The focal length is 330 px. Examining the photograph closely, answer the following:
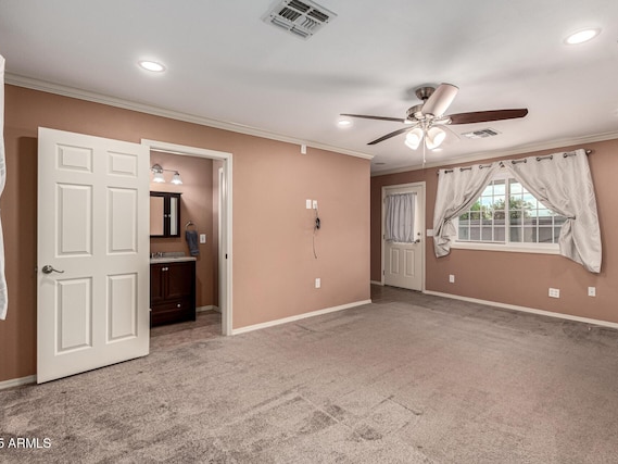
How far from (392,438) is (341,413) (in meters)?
0.38

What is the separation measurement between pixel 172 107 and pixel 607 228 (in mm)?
5288

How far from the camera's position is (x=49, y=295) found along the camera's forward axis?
2711mm

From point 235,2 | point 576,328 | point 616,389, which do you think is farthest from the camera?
point 576,328

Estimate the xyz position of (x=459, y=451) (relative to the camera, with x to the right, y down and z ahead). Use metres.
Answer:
(0.84, 1.21, 1.80)

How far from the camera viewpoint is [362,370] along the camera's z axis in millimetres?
2838

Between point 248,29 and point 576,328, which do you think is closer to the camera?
point 248,29

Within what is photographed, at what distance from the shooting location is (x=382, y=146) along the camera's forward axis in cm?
475

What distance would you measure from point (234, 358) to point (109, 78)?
2.60 meters

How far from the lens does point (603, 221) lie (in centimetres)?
406

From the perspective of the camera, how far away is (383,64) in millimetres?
2387

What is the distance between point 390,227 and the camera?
6729 mm

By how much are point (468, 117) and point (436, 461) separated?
2.34 m

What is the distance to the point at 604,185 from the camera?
13.3 ft

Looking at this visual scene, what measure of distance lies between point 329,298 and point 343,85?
9.93 ft

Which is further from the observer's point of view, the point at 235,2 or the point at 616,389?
the point at 616,389

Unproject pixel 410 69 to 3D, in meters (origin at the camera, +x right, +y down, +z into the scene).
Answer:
(0.75, -1.21, 2.44)

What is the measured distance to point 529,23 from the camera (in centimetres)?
186

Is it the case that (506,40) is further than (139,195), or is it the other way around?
(139,195)

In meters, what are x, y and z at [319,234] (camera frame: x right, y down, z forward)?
(0.16, 0.03, 4.70)

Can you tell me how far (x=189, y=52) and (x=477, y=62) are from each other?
202cm

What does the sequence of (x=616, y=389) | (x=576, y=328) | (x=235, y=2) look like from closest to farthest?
1. (x=235, y=2)
2. (x=616, y=389)
3. (x=576, y=328)

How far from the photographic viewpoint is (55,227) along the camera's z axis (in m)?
2.73
